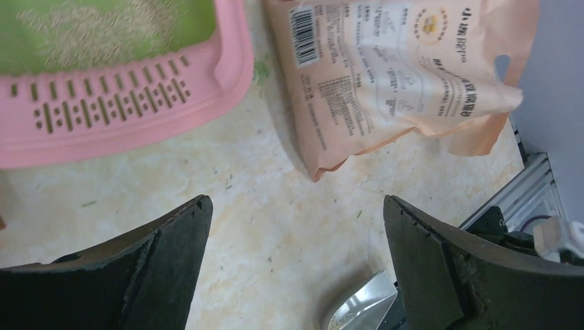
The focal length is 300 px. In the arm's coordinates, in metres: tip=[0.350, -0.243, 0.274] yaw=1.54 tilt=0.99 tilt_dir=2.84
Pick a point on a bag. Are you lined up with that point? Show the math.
Bag: pixel (388, 61)
Going straight down, the gripper lands at: (222, 192)
Error right in the picture ≈ 0.169 m
Error up in the picture ≈ 0.154 m
Picture right, in the arm's axes = (cos(yaw), sin(yaw)) = (cos(1.54), sin(1.54)) = (0.031, 1.000)
Picture up, in the arm's axes = (-sin(yaw), cos(yaw)) = (-1.000, 0.031)
Move = error right × picture right + error up × picture up = 0.169 × (0.031, 1.000) + 0.154 × (-1.000, 0.031) = (-0.149, 0.174) m
New position = tip + move = (0.350, -0.243) + (-0.149, 0.174) = (0.201, -0.069) m
Length of the move = √((-0.149)² + 0.174²) = 0.229 m
Lined up (within 0.02 m)? 0.229 ≥ 0.02, so no
